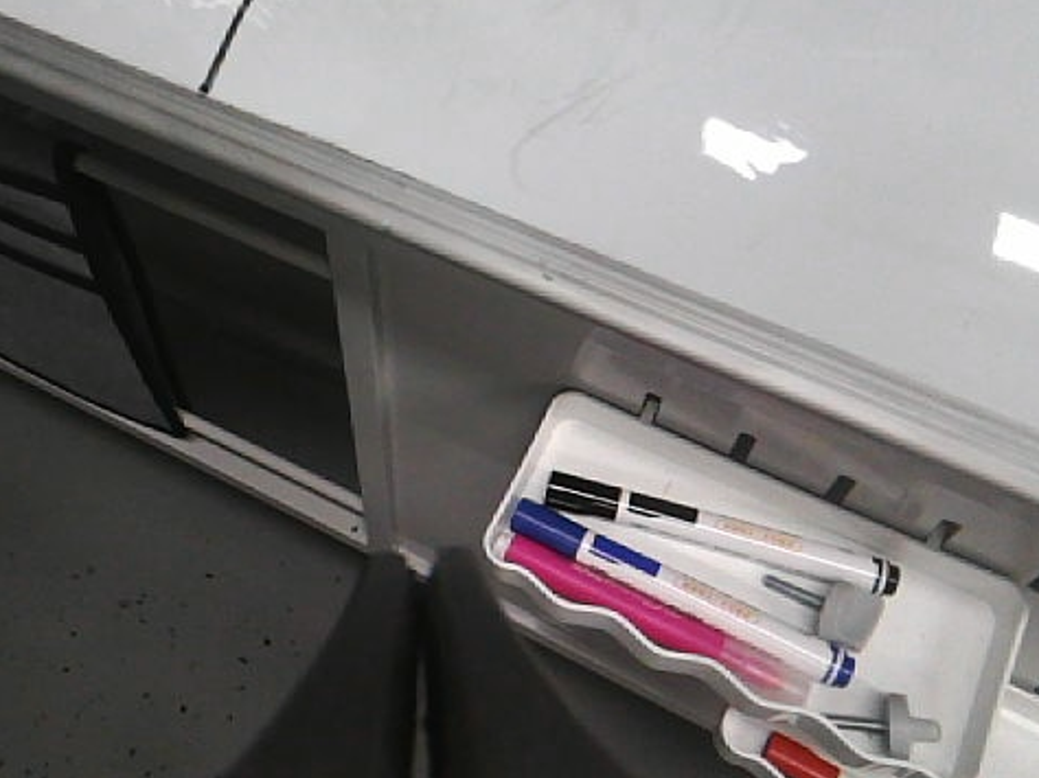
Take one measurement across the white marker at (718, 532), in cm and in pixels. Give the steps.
Physical size ~ 14.0 cm
Opposite edges: (549, 487), (898, 581)
Size in pixels = sqrt((898 - 549)**2 + (581 - 487)**2) = 361 px
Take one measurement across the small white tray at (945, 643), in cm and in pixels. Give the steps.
Physical size ~ 8.6 cm
Opposite edges: (715, 689), (803, 493)
Size in pixels = sqrt((803 - 715)**2 + (689 - 493)**2) = 215 px
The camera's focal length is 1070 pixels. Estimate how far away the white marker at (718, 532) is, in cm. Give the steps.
Distance = focal length * physical size / size in pixels = 1070 * 14.0 / 361 = 41.5 cm
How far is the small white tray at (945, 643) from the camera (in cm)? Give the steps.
Distance = focal length * physical size / size in pixels = 1070 * 8.6 / 215 = 42.8 cm
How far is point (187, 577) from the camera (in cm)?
112.8
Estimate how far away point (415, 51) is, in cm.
33.2
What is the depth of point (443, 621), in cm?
9.6
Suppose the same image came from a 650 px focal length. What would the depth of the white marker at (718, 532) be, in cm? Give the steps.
Distance = focal length * physical size / size in pixels = 650 * 14.0 / 361 = 25.2 cm
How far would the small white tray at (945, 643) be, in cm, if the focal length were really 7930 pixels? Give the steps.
Distance = focal length * physical size / size in pixels = 7930 * 8.6 / 215 = 317.2 cm
